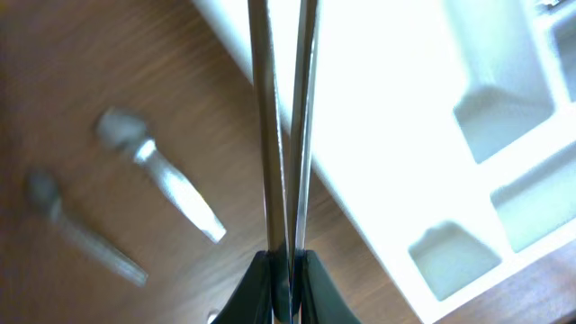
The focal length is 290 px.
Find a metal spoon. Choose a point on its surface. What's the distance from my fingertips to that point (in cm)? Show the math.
Where the fingertips would meet: pixel (286, 266), depth ≈ 9.5 cm
Metal spoon: pixel (42, 193), depth ≈ 23.2 cm
Forward = object depth − fingertip depth = 23.2 − 9.5 = 13.7 cm
Right of the fingertips ≈ -19.7 cm
Down from the fingertips ≈ -0.9 cm
Distance = √(forward² + right² + down²) = √(13.7² + (-19.7)² + (-0.9)²) = 24.0 cm
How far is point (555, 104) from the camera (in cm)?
21.7
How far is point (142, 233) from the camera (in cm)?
25.5
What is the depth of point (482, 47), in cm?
22.5
